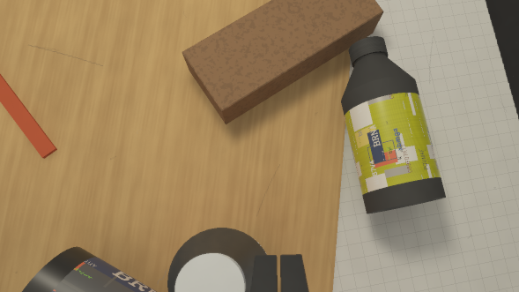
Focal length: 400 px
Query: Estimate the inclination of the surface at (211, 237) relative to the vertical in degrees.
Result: 27
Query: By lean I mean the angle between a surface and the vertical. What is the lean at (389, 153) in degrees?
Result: 64
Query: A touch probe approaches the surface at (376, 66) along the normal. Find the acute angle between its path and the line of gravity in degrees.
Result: 35
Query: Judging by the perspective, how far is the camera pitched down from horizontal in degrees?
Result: 75
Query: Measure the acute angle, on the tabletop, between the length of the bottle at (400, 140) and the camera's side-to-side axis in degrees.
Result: 80
